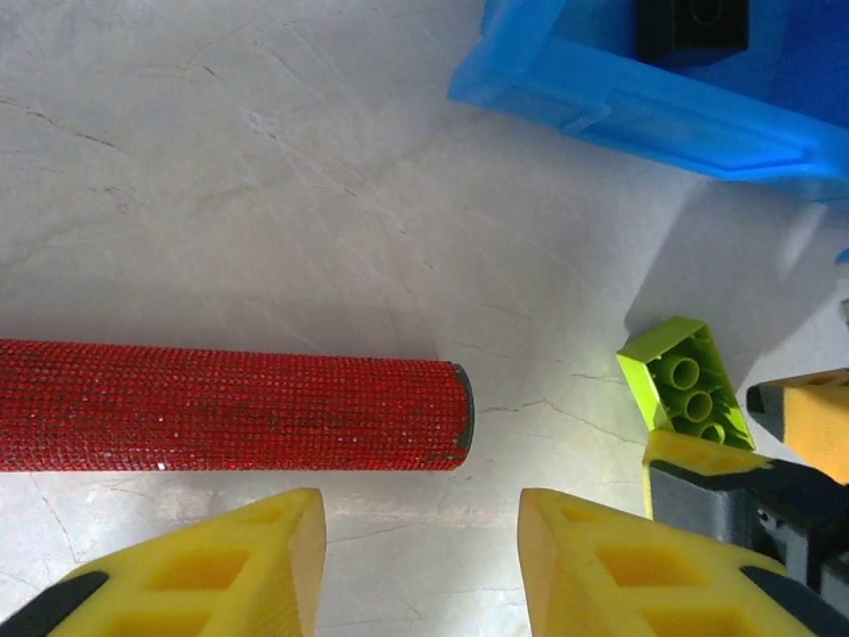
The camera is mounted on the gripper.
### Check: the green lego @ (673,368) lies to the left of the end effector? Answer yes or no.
no

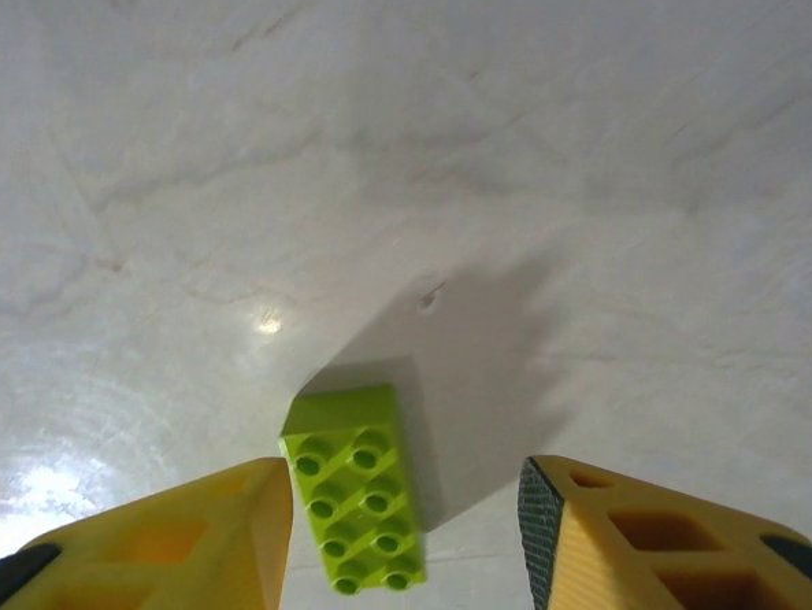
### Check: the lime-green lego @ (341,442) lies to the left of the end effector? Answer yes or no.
yes

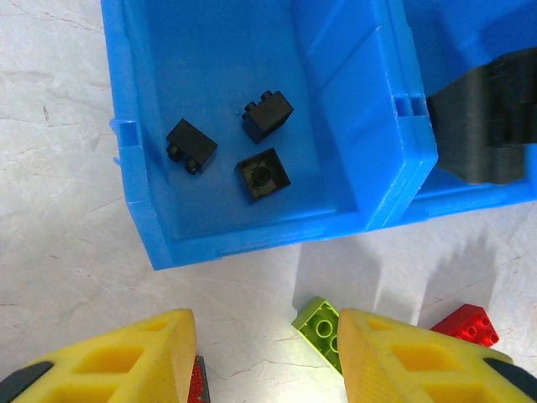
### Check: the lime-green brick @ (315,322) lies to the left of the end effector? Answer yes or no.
no

